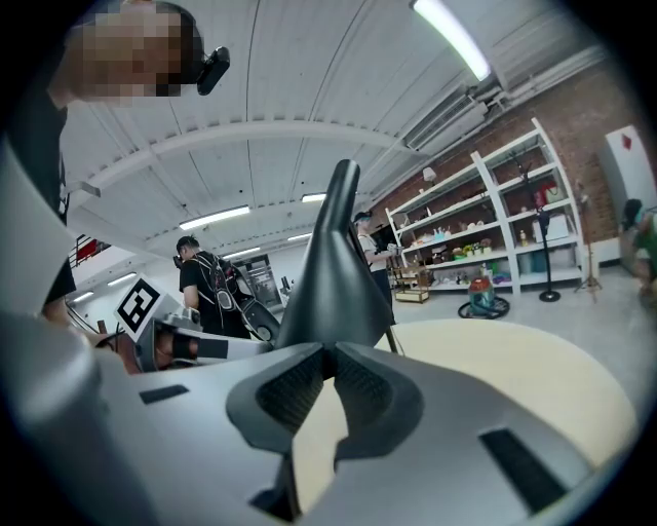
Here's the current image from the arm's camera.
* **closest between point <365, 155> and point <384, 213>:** Point <365, 155>.
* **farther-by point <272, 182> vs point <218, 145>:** 1.14 metres.
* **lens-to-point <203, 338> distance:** 0.13 metres.
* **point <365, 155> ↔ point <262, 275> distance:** 3.98 metres.
